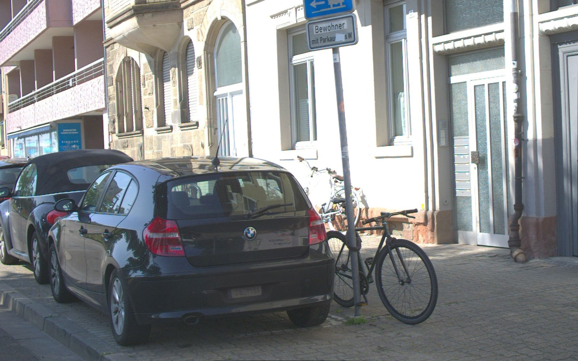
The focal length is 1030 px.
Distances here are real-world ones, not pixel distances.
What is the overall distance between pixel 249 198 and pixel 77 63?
30.2 meters

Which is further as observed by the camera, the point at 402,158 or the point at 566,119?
the point at 402,158

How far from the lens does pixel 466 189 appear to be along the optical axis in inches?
521

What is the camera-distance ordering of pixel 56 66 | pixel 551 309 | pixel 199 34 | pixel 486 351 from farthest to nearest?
pixel 56 66
pixel 199 34
pixel 551 309
pixel 486 351

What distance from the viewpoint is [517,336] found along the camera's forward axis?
7.55 meters

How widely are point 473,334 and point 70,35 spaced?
31290 millimetres

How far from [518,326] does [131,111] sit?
20.7 meters

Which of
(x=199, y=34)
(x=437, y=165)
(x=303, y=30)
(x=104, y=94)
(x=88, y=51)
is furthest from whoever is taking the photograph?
(x=88, y=51)

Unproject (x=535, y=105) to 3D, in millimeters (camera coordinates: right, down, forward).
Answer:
(2739, -780, 11372)

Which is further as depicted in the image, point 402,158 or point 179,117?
point 179,117

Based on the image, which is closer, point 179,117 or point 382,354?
point 382,354

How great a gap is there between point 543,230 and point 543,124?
45.9 inches

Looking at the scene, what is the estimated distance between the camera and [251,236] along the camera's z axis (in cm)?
729

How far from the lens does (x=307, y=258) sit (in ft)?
25.2

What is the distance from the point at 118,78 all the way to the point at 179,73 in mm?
5232

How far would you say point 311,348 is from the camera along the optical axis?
25.5 ft

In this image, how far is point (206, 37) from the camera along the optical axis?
2115 centimetres

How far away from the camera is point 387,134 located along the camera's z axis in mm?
14493

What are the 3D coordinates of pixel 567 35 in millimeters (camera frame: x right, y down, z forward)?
(2993, -1503, 11011)

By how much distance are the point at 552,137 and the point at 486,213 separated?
1803 millimetres

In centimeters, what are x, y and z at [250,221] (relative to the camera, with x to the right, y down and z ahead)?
(-27, 32, 751)

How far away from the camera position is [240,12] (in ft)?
62.8

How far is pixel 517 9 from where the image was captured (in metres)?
11.7
